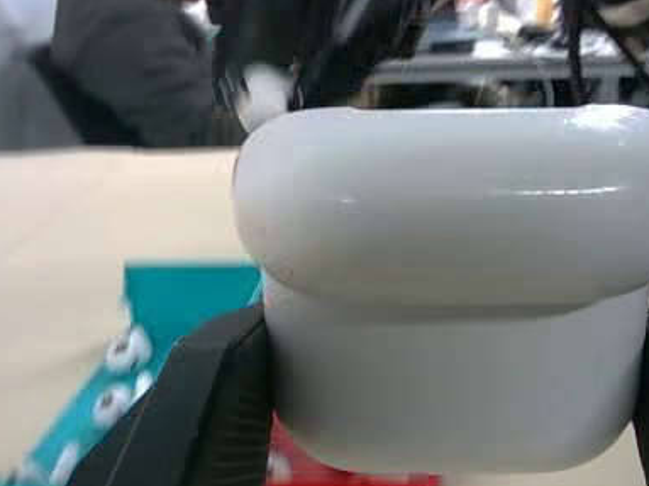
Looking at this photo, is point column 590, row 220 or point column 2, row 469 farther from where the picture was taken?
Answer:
Point column 2, row 469.
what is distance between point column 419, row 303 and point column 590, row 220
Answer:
0.021 m.
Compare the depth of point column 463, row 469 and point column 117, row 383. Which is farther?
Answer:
Point column 117, row 383.
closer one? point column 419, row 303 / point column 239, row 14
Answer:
Point column 419, row 303.
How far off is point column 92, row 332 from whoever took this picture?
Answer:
0.373 m.
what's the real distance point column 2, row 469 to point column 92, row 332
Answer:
0.112 m.
